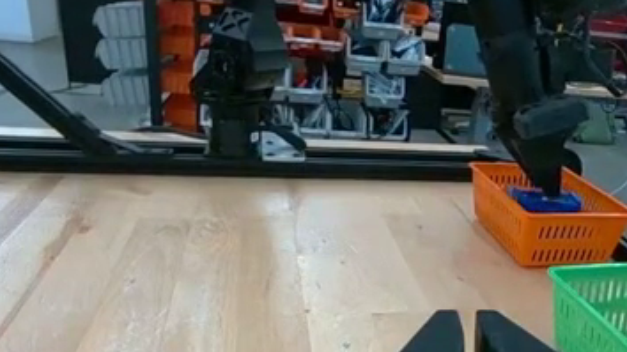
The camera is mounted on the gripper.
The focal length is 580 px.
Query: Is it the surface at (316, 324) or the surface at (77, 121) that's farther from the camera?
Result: surface at (77, 121)
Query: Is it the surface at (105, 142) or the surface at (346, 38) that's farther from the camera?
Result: surface at (346, 38)
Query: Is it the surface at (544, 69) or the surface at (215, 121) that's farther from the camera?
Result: surface at (215, 121)
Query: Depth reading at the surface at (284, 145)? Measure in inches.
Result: 28.5
